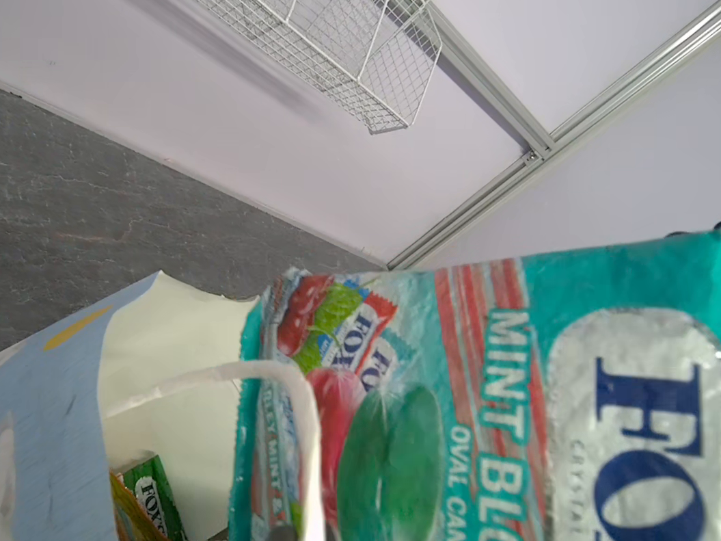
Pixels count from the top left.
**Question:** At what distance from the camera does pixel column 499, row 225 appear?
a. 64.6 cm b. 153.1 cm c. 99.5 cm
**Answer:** c

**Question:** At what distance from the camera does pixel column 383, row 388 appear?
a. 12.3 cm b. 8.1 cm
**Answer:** a

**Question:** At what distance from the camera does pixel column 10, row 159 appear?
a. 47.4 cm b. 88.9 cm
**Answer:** a

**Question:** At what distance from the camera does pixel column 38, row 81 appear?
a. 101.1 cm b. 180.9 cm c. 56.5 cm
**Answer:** c

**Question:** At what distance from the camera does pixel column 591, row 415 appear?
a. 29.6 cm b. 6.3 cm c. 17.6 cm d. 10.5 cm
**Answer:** d

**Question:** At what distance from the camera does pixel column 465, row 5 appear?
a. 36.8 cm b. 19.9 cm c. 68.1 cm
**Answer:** c

